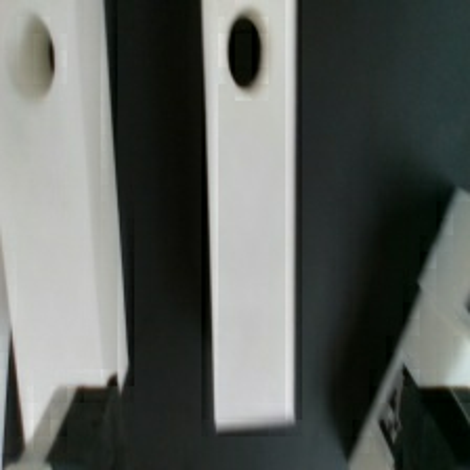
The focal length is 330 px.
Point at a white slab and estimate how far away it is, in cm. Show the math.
Location: (252, 131)
Endpoints: (210, 215), (294, 215)
Size in the image = 294 - 210 = 84 px
True size ~ 3.0 cm
Distance from the camera = focal length * true size / size in the image = 330 * 3.0 / 84 = 11.8 cm
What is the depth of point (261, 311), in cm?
12.1
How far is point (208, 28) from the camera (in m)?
0.108
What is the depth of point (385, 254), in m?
0.154
